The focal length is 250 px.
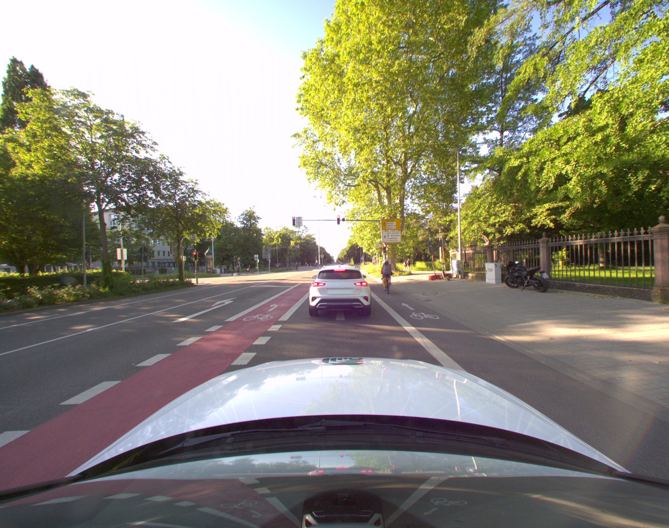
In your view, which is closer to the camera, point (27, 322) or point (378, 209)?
point (27, 322)

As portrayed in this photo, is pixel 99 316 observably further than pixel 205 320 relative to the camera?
Yes

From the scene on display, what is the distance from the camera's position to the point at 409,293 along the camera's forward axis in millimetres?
12364

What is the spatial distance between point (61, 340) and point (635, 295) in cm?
1436

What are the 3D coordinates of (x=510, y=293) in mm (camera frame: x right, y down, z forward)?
(6504, 1162, 9475)

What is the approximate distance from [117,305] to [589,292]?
1834 cm

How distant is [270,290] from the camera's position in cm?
1467

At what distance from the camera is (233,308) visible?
8.84 meters

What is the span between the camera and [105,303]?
12302 millimetres

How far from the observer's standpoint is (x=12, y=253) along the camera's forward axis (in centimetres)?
1812

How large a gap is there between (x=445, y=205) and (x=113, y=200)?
81.7ft

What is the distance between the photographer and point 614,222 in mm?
20293

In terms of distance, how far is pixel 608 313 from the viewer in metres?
5.86

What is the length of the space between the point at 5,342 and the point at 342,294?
748 cm

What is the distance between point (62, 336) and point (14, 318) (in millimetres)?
6434

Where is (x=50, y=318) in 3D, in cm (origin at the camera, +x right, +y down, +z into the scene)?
(-965, 185, 837)

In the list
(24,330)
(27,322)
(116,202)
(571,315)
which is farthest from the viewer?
(116,202)

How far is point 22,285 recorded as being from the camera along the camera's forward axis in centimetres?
1503

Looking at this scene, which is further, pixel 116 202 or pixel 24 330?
pixel 116 202

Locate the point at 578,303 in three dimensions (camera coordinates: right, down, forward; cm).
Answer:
(678, 114, 709)

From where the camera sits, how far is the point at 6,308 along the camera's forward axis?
10037 millimetres

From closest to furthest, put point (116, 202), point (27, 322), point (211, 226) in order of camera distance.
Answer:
point (27, 322), point (116, 202), point (211, 226)

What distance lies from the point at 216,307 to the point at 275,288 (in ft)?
24.0
